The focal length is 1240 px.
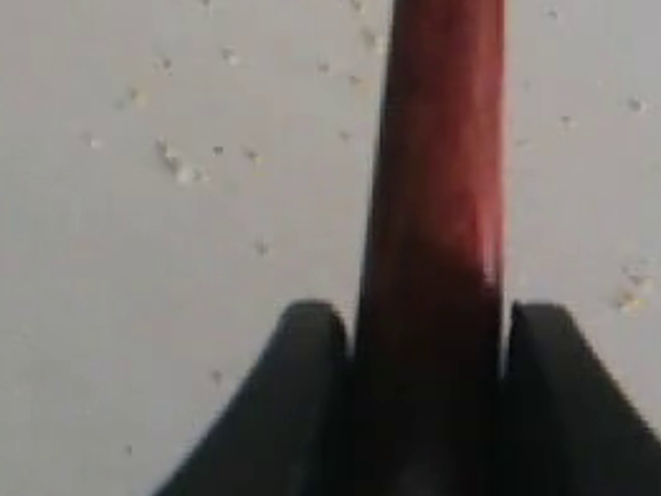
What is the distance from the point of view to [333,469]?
98mm

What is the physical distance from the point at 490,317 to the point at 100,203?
12.1 cm

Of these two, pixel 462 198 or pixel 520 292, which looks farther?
pixel 520 292

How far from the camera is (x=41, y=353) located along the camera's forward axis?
0.219 m

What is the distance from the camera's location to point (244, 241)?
21.8cm

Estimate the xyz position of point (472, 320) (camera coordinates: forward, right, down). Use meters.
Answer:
(0.108, 0.012, 0.006)

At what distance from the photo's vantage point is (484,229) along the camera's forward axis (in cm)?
11.0

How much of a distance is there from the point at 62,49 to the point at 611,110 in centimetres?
9.6

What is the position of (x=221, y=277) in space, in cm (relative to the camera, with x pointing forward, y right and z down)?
(21.9, -1.8, 0.5)

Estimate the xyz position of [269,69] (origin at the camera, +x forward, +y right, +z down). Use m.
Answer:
(0.216, -0.011, -0.031)

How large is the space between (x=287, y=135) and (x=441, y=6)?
0.352 feet

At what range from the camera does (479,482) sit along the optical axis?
109 millimetres

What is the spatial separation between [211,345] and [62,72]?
53mm

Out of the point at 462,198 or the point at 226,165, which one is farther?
the point at 226,165

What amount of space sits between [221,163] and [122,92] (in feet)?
0.068

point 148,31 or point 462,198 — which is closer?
point 462,198

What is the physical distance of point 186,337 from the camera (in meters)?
0.219

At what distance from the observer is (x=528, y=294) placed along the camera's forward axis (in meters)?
0.221

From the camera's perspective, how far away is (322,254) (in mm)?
219

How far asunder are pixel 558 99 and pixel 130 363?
0.086 meters

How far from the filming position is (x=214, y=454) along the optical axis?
0.092 metres
